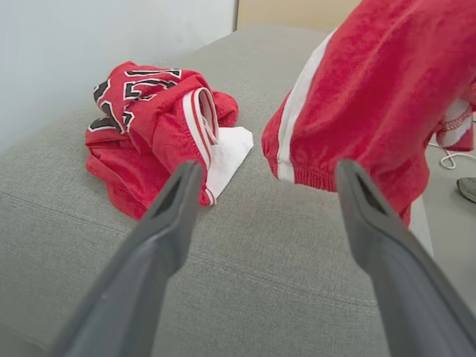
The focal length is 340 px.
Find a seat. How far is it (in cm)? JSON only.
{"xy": [267, 281], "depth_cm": 30.6}
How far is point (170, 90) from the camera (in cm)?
34.6
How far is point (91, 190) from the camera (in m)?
0.357
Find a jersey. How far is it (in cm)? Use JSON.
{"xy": [150, 130], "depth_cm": 33.1}
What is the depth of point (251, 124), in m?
0.467
